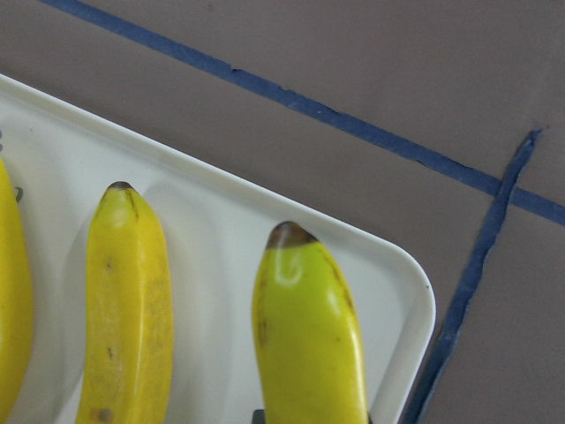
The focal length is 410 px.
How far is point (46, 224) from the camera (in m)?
0.231
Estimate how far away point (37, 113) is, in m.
0.239
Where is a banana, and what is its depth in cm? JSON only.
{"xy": [128, 362], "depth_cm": 18.0}
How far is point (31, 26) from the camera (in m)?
0.251
